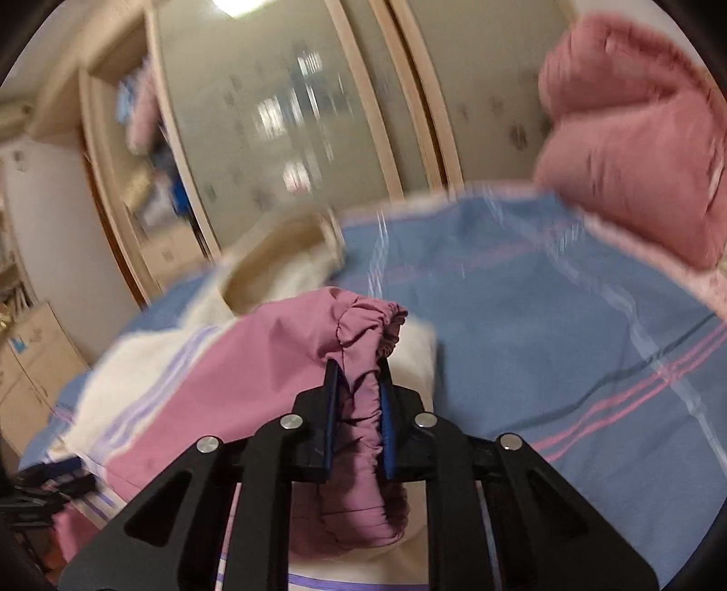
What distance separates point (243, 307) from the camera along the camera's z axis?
452 millimetres

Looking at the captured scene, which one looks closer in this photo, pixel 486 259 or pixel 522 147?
pixel 486 259

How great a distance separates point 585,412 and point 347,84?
107.0 cm

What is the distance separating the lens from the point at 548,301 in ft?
1.008

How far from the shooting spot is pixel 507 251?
1.488ft

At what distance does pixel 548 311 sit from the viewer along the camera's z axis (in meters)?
0.291

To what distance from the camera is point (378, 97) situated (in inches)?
32.06

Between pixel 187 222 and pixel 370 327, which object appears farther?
pixel 187 222

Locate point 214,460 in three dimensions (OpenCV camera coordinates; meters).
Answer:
(-0.038, 0.043, 0.057)

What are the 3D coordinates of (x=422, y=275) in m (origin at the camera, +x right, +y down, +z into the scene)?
(0.109, -0.037, 0.470)

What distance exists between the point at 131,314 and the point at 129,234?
1.151 m

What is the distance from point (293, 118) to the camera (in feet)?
2.780

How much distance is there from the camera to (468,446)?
0.063m

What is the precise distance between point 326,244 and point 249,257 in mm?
171

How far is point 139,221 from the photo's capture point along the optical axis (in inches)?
44.90

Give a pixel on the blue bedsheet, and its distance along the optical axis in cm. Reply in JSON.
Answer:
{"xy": [545, 341], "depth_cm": 25.3}

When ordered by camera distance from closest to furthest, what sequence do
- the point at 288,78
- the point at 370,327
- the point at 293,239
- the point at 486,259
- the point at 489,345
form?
the point at 370,327, the point at 489,345, the point at 486,259, the point at 293,239, the point at 288,78

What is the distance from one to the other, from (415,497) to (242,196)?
44.55 inches
